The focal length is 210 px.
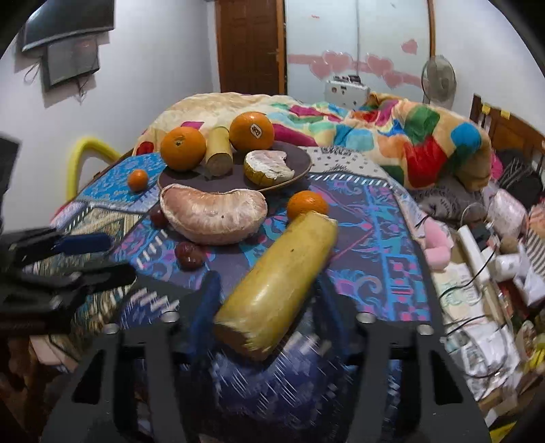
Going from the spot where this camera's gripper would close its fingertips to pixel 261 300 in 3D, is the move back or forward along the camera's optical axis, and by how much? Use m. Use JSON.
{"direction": "back", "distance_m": 0.030}

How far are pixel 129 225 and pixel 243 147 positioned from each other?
0.18 meters

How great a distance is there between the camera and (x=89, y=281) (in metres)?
0.09

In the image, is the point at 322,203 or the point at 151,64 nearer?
the point at 322,203

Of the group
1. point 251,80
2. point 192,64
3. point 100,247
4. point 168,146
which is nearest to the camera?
point 100,247

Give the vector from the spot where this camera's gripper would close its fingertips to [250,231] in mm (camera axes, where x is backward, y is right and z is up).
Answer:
(-31, -13, 32)

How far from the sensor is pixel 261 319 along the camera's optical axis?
94 mm

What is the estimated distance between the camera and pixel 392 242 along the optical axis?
0.532 ft

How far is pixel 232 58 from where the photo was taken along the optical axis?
2024 millimetres

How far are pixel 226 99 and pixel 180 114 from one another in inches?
9.92

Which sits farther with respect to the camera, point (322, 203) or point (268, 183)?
point (268, 183)

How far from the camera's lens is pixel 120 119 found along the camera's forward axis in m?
1.10

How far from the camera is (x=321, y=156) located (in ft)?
0.99

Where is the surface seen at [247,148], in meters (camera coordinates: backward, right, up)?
(-0.278, -0.026, 0.107)

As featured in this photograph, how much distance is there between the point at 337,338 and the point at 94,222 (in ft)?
0.94

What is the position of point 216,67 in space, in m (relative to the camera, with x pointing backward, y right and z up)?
(-2.135, -0.649, 2.067)

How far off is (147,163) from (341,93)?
1598mm

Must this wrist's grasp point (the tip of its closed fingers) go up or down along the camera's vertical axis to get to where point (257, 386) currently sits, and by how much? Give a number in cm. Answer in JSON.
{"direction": "down", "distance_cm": 4.9}

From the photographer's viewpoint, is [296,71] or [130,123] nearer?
[130,123]

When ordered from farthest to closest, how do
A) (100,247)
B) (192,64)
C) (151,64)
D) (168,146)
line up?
1. (192,64)
2. (151,64)
3. (168,146)
4. (100,247)

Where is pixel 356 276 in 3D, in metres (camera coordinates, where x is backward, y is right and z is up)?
(-0.141, 0.066, -0.036)

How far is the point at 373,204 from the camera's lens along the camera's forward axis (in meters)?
0.21

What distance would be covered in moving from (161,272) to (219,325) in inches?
3.07

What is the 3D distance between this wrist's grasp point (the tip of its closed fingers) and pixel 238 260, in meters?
0.04

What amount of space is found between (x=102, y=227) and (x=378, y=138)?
2.099 ft

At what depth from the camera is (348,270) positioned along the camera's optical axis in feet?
0.48

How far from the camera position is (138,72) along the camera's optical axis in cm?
109.5
